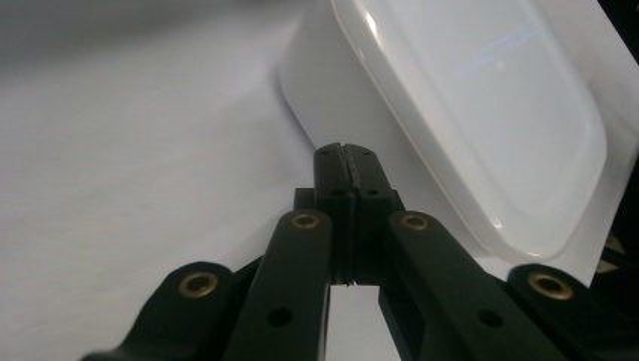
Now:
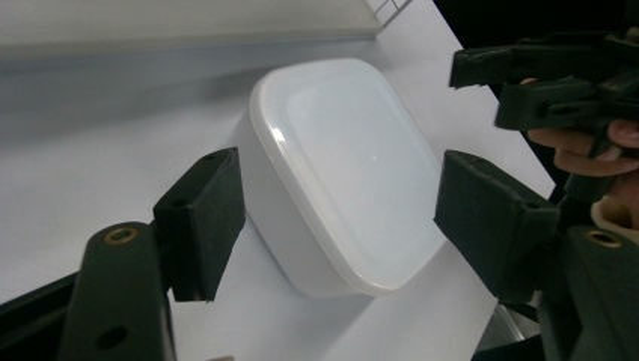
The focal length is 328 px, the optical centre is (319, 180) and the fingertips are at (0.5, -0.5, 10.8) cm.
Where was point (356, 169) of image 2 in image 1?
[481, 78]
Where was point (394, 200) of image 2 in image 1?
[532, 126]
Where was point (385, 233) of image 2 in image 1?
[529, 176]
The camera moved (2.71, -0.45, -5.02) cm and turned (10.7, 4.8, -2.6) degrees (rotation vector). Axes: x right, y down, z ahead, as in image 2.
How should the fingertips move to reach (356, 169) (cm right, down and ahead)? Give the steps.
In image 1: (481, 78)
Lens distortion: small
With the camera's turn undone = (481, 78) rotated by (-10.7, -4.8, 2.6) degrees = (446, 151)
Disparity in x = 446 - 356 = 90 px
Pixels from centre = 446 - 319 = 127 px
Depth = (focal length × move right - pixels from centre × move ahead) / disparity = (328 × 2.71 - 127 × (-5.02)) / 90 = (888.88 - (-637.54)) / 90 = 1526.42 / 90 = 17.0 cm
Right of the camera = (x - centre x) × depth / focal length = (356 - 319) × 17.0 / 328 = 1.9 cm
Down from the camera = (y - centre y) × depth / focal length = (169 - 180) × 17.0 / 328 = -0.6 cm
From the fingertips = (right, down, depth) - fingertips = (1.9, -0.6, 17.0) - (0.5, -0.5, 10.8) = (1.4, -0.1, 6.2) cm
Is that point where the fingertips would close? no
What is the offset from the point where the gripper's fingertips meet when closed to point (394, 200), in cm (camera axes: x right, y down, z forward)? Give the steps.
In image 1: (532, 126)
Lens distortion: small
With the camera's turn undone = (532, 126) rotated by (-10.7, -4.8, 2.6) degrees = (494, 197)
Disparity in x = 494 - 394 = 100 px
Pixels from centre = 494 - 319 = 175 px
Depth = (focal length × move right - pixels from centre × move ahead) / disparity = (328 × 2.71 - 175 × (-5.02)) / 100 = (888.88 - (-878.5)) / 100 = 1767.38 / 100 = 17.7 cm
Right of the camera = (x - centre x) × depth / focal length = (394 - 319) × 17.7 / 328 = 4.0 cm
Down from the camera = (y - centre y) × depth / focal length = (200 - 180) × 17.7 / 328 = 1.1 cm
From the fingertips = (right, down, depth) - fingertips = (4.0, 1.1, 17.7) - (0.5, -0.5, 10.8) = (3.5, 1.6, 6.9) cm
Is that point where the fingertips would close? no
